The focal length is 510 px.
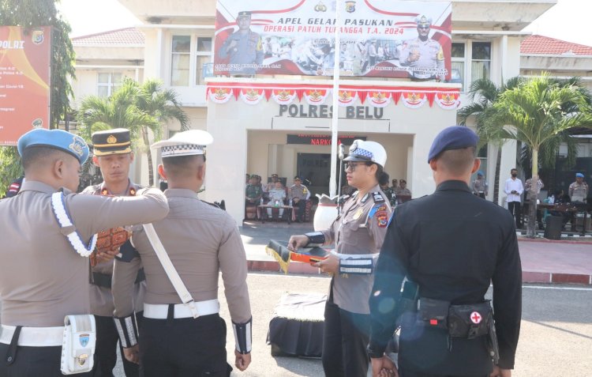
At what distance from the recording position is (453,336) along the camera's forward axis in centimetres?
228

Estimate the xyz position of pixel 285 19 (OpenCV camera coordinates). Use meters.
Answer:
(-0.32, -5.01, 15.16)

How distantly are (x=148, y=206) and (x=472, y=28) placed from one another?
67.1ft

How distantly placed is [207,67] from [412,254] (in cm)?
1657

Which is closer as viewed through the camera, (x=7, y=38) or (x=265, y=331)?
(x=265, y=331)

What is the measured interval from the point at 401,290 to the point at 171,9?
1952 cm

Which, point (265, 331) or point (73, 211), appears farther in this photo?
point (265, 331)

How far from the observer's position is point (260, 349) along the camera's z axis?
4.98 metres

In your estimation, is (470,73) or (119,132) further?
(470,73)

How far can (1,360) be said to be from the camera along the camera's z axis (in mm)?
2133

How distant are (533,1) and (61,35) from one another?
52.8 ft

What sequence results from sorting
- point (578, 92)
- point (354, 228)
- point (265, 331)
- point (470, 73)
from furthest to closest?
point (470, 73), point (578, 92), point (265, 331), point (354, 228)

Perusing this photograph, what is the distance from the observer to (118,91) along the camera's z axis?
16.2m

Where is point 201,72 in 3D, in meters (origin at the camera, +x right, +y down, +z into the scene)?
(-3.76, -4.62, 20.36)

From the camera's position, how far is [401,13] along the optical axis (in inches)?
599

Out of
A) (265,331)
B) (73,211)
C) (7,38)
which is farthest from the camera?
(7,38)

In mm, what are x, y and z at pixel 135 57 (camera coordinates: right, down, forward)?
(-7071, -5768, 22500)

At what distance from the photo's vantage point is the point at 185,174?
8.61ft

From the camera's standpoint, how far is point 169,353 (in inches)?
97.3

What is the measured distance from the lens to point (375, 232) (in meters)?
3.21

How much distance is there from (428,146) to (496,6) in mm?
7728

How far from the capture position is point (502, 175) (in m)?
18.8

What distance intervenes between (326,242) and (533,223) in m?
12.0
